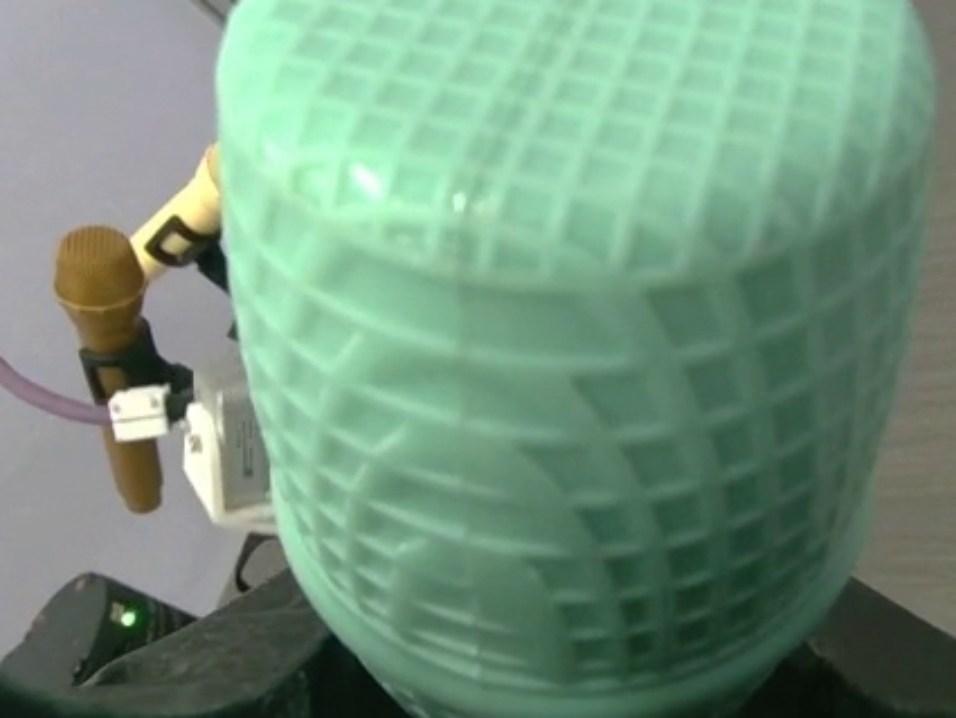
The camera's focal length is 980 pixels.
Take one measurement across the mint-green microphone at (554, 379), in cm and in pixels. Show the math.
True span ~ 4.5 cm
Endpoints: (250, 379), (894, 379)
Span in the image = 894 - 250 = 644 px
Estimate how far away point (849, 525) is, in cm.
7.8
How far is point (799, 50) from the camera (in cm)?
6.2
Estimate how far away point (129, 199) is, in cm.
84.9
